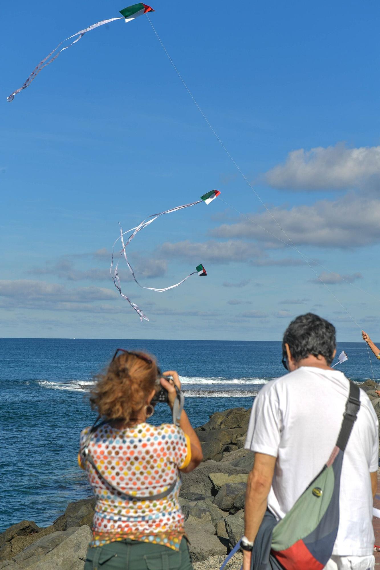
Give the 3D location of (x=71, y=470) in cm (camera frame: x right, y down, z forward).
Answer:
(-387, 609, 1920)

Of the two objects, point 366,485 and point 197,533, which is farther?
point 197,533

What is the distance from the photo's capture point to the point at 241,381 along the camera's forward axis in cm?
5941

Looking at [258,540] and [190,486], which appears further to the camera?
[190,486]

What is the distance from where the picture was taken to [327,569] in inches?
104

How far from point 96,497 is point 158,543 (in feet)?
1.15

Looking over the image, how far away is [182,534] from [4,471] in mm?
17805

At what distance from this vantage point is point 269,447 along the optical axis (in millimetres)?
2652

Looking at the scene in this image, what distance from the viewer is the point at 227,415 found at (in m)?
26.8

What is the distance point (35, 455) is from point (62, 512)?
22.7 ft

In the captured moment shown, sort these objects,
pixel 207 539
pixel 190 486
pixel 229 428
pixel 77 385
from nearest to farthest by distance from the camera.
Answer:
1. pixel 207 539
2. pixel 190 486
3. pixel 229 428
4. pixel 77 385

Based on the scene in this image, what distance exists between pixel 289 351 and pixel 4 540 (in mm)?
10851

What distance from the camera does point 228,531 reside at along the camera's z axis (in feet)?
23.9

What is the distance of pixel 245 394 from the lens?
150 feet

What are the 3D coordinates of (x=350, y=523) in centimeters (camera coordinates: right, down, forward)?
(72, 107, 263)

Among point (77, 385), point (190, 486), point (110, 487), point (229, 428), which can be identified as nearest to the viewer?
point (110, 487)

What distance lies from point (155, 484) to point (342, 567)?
3.08ft

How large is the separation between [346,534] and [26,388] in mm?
48680

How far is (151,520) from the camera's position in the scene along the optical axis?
251 cm

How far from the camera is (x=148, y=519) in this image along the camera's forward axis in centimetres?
251

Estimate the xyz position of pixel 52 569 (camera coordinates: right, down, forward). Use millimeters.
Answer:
(-1904, 3940, 8094)

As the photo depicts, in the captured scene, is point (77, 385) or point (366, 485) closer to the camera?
point (366, 485)

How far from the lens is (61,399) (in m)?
39.9
